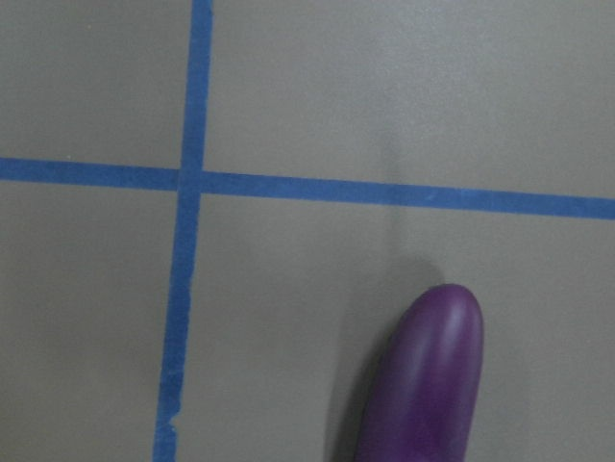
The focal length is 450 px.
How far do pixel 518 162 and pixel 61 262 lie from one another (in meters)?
0.208

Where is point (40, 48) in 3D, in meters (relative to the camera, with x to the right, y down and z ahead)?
(-0.119, -0.082, 0.198)

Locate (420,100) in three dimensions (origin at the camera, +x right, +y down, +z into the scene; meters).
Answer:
(0.052, -0.061, 0.206)

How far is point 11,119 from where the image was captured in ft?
0.640

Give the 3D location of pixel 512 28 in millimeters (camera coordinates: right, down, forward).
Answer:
(97, -97, 211)

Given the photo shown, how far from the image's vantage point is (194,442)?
18.9 cm

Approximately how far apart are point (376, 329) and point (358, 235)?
4.2 cm

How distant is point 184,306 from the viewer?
0.192 meters

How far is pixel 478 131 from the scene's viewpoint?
20.6 centimetres

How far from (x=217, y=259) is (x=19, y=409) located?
0.337ft

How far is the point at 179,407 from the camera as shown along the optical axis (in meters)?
0.189

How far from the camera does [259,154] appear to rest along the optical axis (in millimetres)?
200

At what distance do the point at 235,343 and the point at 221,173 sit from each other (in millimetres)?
74

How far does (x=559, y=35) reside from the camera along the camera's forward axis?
21.2cm

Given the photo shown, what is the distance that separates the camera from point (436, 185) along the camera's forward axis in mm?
203

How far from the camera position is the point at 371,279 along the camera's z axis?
198mm

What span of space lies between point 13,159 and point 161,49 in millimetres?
81

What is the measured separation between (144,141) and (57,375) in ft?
0.349
